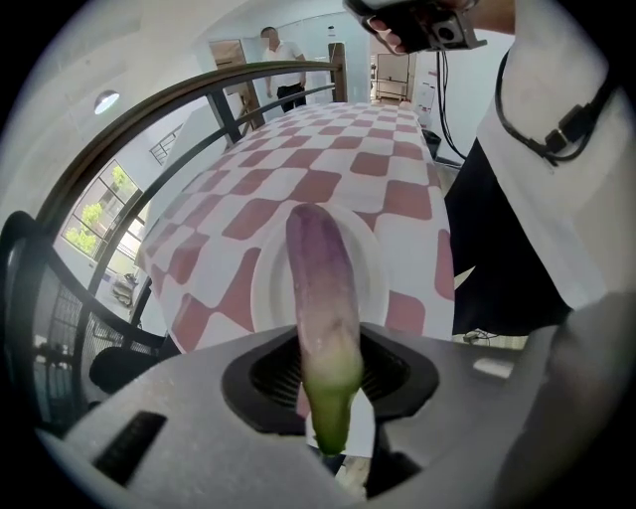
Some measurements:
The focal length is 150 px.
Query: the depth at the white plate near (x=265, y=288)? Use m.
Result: Around 0.146 m.
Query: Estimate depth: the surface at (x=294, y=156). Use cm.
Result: That's 29.3 cm.
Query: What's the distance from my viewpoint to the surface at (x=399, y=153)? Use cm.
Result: Looks like 25.7 cm.
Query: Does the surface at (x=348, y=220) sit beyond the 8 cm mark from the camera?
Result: Yes.
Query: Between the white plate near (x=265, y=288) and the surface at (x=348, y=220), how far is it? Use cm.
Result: 11.8 cm
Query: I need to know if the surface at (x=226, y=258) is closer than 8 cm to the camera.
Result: No.
